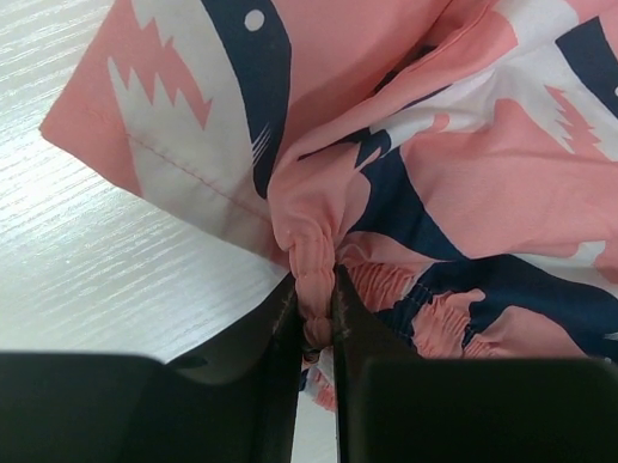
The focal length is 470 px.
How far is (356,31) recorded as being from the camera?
0.476 ft

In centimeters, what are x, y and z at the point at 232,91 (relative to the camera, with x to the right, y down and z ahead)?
(-2.5, -4.5, 15.0)

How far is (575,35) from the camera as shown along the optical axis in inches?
6.18

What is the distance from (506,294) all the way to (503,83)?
0.08 metres

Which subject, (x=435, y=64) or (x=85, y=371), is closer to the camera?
(x=85, y=371)

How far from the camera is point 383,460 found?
0.103ft

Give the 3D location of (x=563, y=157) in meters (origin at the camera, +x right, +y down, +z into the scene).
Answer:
(0.096, -0.028, 0.170)

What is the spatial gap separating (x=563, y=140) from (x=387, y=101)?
0.253 ft

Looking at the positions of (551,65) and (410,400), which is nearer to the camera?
(410,400)

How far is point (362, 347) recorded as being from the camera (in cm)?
8.2

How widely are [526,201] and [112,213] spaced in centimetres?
14.7

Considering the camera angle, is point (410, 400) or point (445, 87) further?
point (445, 87)

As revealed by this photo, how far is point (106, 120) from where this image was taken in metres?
0.15

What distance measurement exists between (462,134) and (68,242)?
139 mm

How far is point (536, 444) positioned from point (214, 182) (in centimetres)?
14.1

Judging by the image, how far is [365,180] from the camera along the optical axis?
0.513 ft

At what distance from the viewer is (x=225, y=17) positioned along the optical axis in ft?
0.46

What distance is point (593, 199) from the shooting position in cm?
17.6

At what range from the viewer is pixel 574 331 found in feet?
0.62

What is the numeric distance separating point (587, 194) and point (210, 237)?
0.14 m

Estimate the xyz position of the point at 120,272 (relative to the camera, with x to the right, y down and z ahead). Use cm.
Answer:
(-6.6, 1.4, 16.6)
